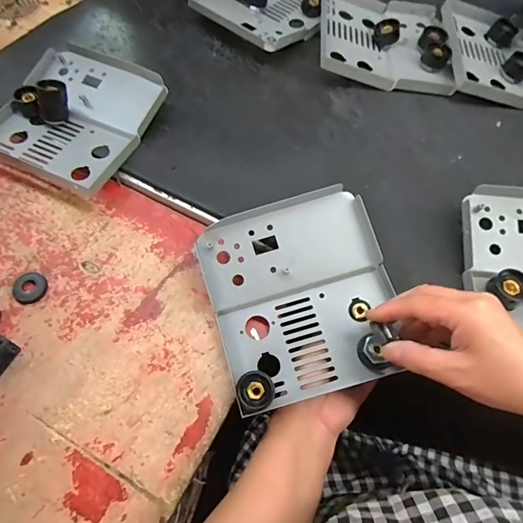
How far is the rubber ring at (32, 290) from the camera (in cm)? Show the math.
Opposite edges: (12, 288), (48, 288)
Actual size ~ 3.4 cm
Apparent size = 48 - 12 = 36 px
Focal length ~ 400 px
Depth = focal length * actual size / apparent size = 400 * 3.4 / 36 = 37.8 cm
